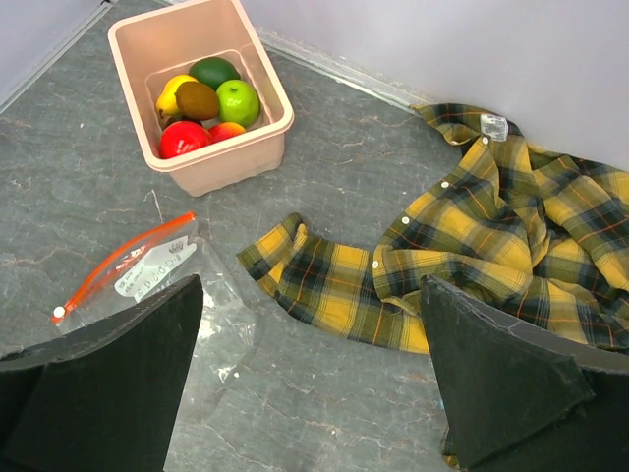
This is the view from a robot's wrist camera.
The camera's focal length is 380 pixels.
**How far is the surface at (343, 61) from where the picture was taken?**
Seen from the camera, the surface at (343, 61) lies at a depth of 74.0 cm.

**Work out whether the surface at (258, 31) or the surface at (515, 142) is the more distant one.**
Between the surface at (258, 31) and the surface at (515, 142), the greater distance from the camera belongs to the surface at (258, 31).

**Estimate the camera's range to the surface at (406, 229).**
The distance from the camera to the surface at (406, 229) comes out to 63.5 cm.

**Along the viewing direction, how far away is the surface at (143, 32)?**
The distance from the camera to the surface at (143, 32) comes out to 62.6 cm.

**Could you estimate how far the surface at (189, 82) is from the camera?**
Measured from the camera, the surface at (189, 82) is 61.3 cm away.

